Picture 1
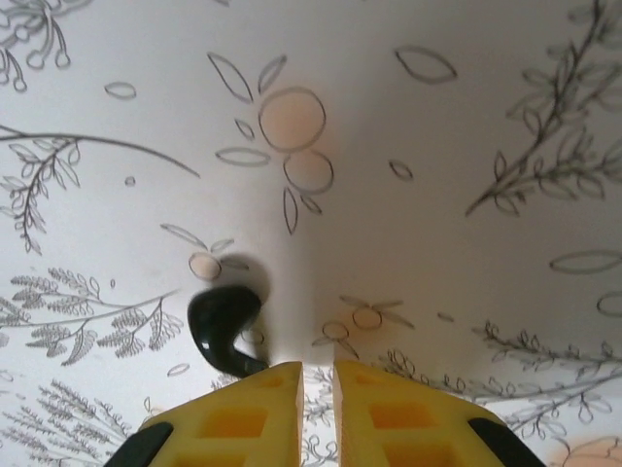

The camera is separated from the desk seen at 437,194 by 6.8 cm.
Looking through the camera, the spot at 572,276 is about 6.9 cm away.
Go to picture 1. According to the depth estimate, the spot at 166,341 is 11.0 cm from the camera.
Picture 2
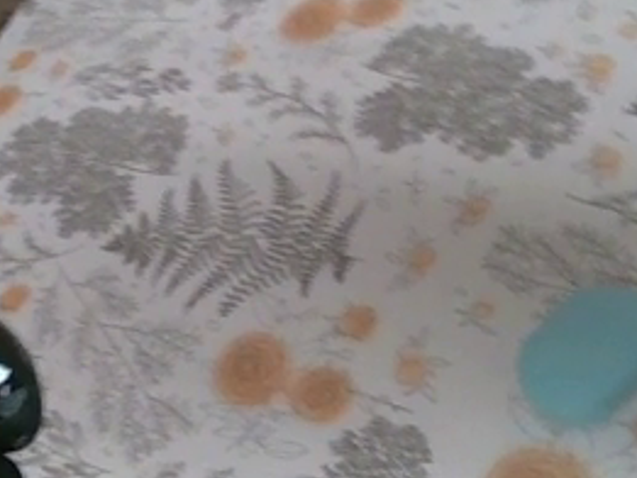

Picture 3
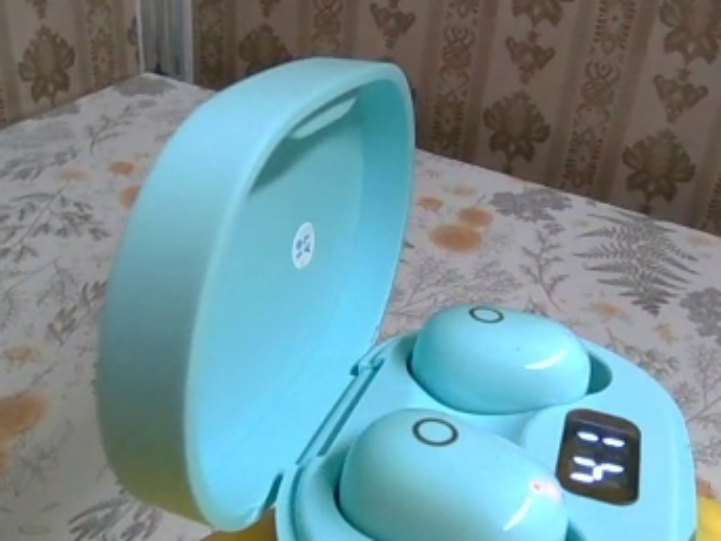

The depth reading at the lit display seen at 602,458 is 8.2 cm.
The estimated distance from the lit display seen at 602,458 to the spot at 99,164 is 66.1 cm.
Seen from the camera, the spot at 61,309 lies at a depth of 52.5 cm.
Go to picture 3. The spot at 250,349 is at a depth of 8.4 cm.
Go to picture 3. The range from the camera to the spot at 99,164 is 69.2 cm.
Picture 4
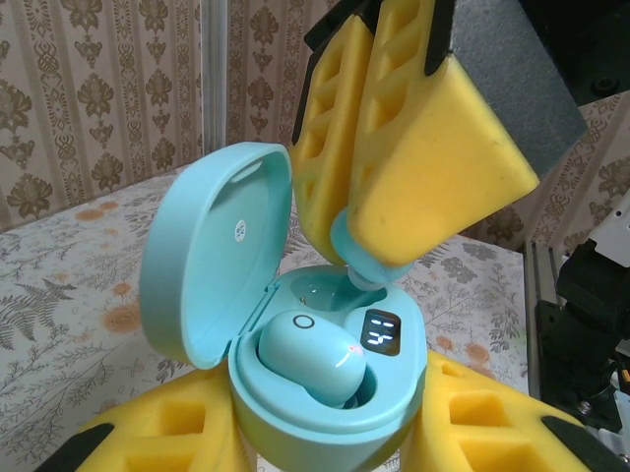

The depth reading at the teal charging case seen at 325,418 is 6.1 cm.
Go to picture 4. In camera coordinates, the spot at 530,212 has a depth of 71.2 cm.
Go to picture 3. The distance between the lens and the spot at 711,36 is 65.5 cm.
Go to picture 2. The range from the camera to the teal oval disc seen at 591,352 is 39.3 cm.
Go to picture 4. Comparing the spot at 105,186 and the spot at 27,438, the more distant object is the spot at 105,186.
